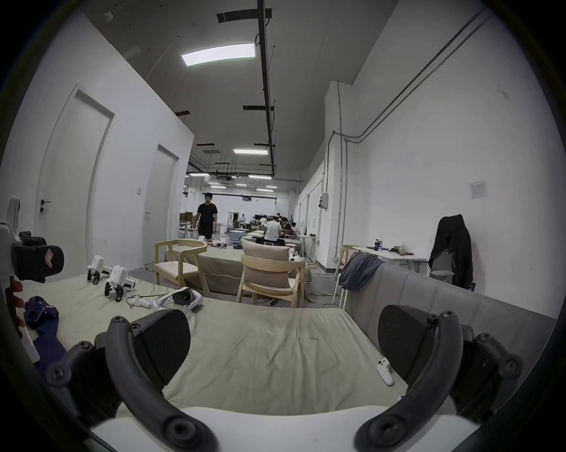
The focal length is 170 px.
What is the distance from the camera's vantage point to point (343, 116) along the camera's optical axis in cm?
361.0

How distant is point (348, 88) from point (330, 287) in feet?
17.597

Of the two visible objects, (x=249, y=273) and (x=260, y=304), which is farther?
(x=260, y=304)

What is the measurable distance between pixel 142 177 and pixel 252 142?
700.3 centimetres

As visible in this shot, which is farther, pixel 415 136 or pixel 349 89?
pixel 349 89

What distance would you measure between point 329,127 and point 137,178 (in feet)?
15.458

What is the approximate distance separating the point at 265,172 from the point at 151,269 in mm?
7492

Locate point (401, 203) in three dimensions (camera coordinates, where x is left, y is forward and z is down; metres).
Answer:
(-1.787, 2.108, -0.350)

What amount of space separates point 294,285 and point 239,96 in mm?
6133

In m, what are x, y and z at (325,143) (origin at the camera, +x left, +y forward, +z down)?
(-1.238, 4.369, -2.407)

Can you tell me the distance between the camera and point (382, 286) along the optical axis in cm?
61.9

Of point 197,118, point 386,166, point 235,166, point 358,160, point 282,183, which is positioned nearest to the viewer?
point 386,166

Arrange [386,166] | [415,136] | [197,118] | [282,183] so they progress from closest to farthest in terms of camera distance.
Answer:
[415,136], [386,166], [197,118], [282,183]

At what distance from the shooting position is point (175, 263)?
1600 millimetres

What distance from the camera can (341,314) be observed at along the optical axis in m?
0.900

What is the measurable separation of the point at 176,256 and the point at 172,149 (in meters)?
2.430

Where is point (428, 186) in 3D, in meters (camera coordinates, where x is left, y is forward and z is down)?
(-1.817, 1.542, -0.508)

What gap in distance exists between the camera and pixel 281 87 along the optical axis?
4.134 meters

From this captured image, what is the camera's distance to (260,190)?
25.939ft

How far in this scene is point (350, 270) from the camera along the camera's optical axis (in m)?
0.841

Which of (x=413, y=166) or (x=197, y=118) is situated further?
(x=197, y=118)

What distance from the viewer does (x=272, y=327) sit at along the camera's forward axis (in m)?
0.738

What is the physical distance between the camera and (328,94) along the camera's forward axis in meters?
4.029
